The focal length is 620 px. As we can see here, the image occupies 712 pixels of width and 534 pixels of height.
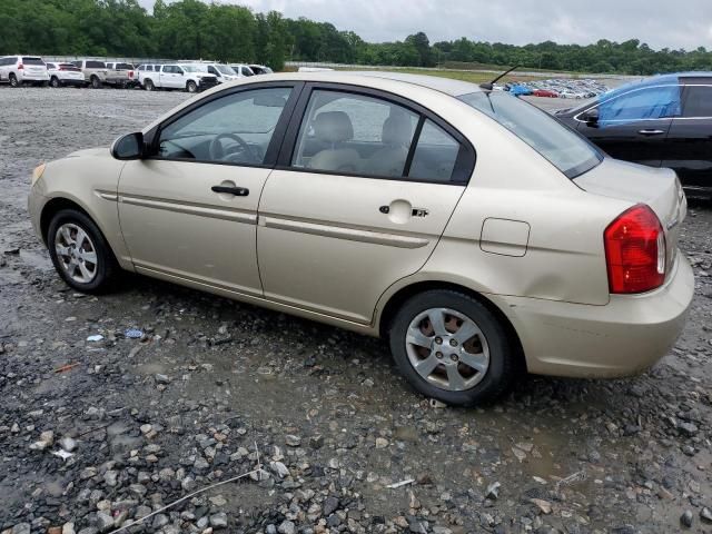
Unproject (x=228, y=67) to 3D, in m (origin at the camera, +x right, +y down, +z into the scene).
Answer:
(-8.47, -13.28, 41.22)

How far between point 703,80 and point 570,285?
20.0 ft

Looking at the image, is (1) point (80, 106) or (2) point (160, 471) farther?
(1) point (80, 106)

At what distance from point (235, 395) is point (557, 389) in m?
1.81

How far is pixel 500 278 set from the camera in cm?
289

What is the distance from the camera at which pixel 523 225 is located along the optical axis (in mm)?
2812

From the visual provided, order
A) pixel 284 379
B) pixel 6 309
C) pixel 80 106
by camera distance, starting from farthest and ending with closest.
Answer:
pixel 80 106, pixel 6 309, pixel 284 379

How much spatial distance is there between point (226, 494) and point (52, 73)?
135ft

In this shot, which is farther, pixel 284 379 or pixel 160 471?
pixel 284 379

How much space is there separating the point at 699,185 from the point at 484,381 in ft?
18.5

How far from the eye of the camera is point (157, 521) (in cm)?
249

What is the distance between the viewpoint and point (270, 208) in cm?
346

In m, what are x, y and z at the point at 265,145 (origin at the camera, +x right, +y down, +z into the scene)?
(-0.53, -0.71, 3.62)

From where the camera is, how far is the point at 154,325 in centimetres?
420

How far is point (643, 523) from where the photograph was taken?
255cm

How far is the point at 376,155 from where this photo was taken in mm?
3322

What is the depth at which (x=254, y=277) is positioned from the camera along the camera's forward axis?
12.2ft

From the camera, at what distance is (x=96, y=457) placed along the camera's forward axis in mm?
2840

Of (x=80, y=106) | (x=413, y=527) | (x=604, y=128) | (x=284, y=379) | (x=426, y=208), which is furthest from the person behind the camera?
(x=80, y=106)

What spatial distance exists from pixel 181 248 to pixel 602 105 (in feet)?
20.5

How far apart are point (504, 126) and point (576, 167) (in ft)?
1.42

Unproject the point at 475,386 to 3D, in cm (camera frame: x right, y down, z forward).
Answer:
(61, 61, 318)

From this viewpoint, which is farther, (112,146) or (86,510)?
(112,146)
